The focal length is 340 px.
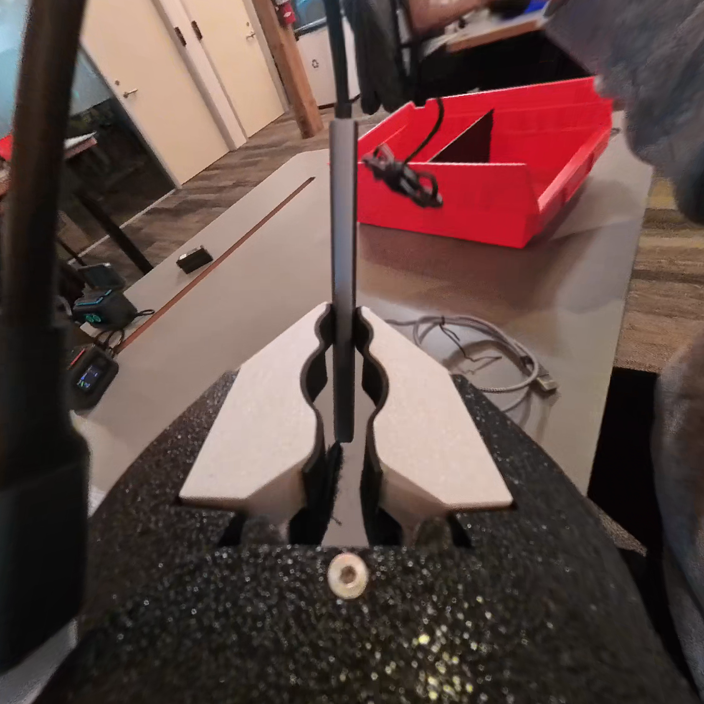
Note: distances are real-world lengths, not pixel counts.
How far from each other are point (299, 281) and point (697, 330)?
121.2cm

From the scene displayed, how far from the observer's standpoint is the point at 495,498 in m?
0.066

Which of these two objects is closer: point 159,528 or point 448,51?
point 159,528

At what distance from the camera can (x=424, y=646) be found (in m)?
0.045

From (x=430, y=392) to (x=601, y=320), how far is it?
0.971 ft

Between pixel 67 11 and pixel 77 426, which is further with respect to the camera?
pixel 77 426

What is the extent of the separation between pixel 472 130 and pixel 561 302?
0.289 meters

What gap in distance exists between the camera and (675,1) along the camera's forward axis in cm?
22.5

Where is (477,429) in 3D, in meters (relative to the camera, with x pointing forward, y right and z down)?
(0.080, 0.029, 0.018)

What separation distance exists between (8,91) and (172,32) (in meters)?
1.713

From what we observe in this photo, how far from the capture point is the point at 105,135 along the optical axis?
315.4cm

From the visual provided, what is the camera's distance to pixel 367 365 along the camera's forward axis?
104 mm

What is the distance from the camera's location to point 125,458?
359mm

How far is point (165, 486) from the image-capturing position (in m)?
0.066

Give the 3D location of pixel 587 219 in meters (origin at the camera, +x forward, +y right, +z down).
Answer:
(0.396, 0.275, -0.156)

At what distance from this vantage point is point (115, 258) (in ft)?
9.421

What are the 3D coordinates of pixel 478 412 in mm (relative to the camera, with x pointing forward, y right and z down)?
(84, 31, 15)

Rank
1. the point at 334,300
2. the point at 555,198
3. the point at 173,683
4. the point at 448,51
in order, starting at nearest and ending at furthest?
the point at 173,683, the point at 334,300, the point at 555,198, the point at 448,51

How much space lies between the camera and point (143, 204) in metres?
3.567

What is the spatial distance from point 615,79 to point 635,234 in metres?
0.160

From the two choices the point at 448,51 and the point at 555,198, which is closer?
the point at 555,198

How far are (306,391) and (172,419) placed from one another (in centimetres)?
35.2

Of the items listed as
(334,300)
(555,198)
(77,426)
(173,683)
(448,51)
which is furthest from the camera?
(448,51)
